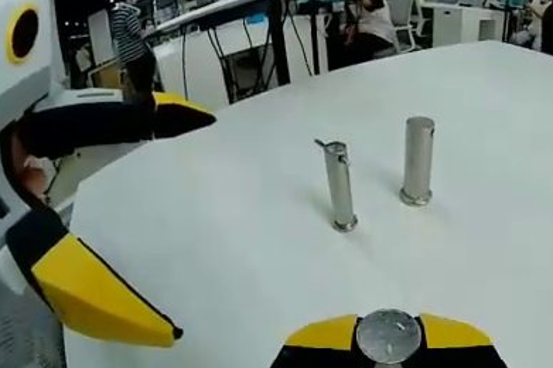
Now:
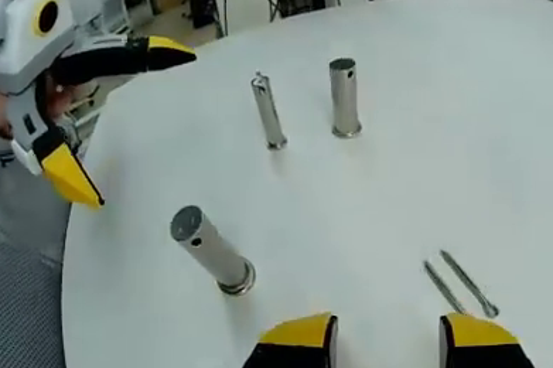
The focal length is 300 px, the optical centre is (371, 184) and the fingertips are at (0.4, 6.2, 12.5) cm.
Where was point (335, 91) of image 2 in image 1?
[411, 153]
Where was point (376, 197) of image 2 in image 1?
[486, 255]
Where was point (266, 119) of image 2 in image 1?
[337, 196]
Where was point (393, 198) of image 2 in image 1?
[502, 252]
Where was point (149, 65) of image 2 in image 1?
[155, 131]
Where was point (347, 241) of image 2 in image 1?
[486, 305]
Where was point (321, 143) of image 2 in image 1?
[397, 214]
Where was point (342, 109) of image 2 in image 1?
[418, 172]
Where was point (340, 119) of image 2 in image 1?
[414, 184]
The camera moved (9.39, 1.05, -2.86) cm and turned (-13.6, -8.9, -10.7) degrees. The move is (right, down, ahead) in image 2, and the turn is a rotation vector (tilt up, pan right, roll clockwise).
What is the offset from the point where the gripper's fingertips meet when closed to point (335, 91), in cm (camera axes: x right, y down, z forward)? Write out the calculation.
In image 1: (411, 153)
Lens distortion: small
With the camera's turn undone = (411, 153) rotated by (13.6, 8.9, 10.7) degrees = (476, 89)
Parallax in x = 476 - 335 = 141 px
Pixels from centre = 476 - 371 = 105 px
Depth = (focal length × move right - pixels from centre × move ahead) / parallax = (300 × 9.39 - 105 × (-2.86)) / 141 = (2817 - (-300.3)) / 141 = 3117.3 / 141 = 22.1 cm
Right of the camera ≈ -2.7 cm
Down from the camera ≈ -7.2 cm
Offset = (right, down, depth) - fingertips = (-2.7, -7.2, 22.1) - (0.4, 6.2, 12.5) = (-3.1, -13.4, 9.6) cm
If I closed now, would that point be between the fingertips? no
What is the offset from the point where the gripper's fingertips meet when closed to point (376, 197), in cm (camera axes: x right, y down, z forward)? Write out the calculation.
In image 1: (486, 255)
Lens distortion: small
With the camera's turn undone = (486, 255) rotated by (13.6, 8.9, 10.7) degrees = (528, 210)
Parallax in x = 528 - 376 = 152 px
Pixels from centre = 528 - 371 = 157 px
Depth = (focal length × move right - pixels from centre × move ahead) / parallax = (300 × 9.39 - 157 × (-2.86)) / 152 = (2817 - (-449.02)) / 152 = 3266.02 / 152 = 21.5 cm
Right of the camera = (x - centre x) × depth / focal length = (376 - 371) × 21.5 / 300 = 0.4 cm
Down from the camera = (y - centre y) × depth / focal length = (197 - 184) × 21.5 / 300 = 0.9 cm
Offset = (right, down, depth) - fingertips = (0.4, 0.9, 21.5) - (0.4, 6.2, 12.5) = (0.0, -5.3, 9.0) cm
If I closed now, would that point be between the fingertips? no
